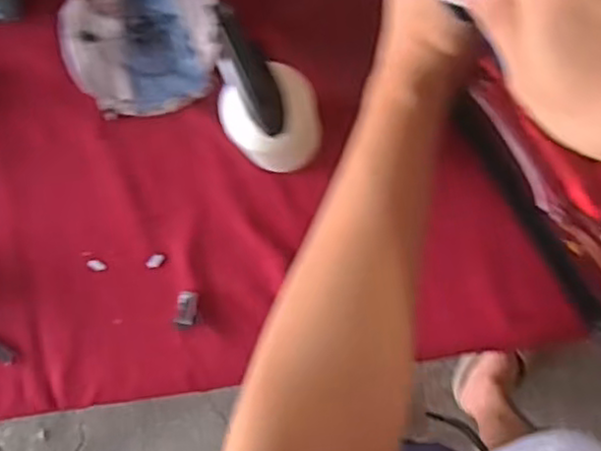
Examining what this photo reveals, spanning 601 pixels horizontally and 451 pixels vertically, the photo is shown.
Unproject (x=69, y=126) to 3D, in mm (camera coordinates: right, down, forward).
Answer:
(-230, -98, 693)

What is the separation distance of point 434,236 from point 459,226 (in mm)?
25

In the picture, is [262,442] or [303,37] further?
[303,37]

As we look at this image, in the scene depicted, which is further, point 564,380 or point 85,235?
point 564,380

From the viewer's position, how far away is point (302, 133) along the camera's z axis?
60.1cm

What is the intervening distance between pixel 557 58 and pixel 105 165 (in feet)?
1.571

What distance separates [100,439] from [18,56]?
0.921m

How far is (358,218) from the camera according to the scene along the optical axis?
1.264ft

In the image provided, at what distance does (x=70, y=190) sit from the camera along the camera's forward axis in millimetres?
691

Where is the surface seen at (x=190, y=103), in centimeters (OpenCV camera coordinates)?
(-10.8, -11.7, 68.9)

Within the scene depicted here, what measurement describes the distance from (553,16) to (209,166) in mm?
423

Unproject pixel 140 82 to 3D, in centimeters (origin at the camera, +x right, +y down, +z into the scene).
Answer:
(-15.5, -13.7, 68.0)

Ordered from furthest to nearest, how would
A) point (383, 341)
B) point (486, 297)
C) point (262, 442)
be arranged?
point (486, 297) > point (383, 341) > point (262, 442)

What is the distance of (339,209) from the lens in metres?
0.392

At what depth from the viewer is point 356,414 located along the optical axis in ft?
1.155

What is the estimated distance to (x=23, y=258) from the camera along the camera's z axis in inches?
27.09

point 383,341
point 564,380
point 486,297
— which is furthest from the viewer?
point 564,380

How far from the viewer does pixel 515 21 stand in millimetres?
326

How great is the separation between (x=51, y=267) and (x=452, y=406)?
89.6 centimetres

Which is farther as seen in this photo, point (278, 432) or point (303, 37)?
point (303, 37)

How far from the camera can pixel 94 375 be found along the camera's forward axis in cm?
68.2

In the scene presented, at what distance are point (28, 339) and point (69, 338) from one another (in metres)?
0.044

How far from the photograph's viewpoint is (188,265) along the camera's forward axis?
0.683 m
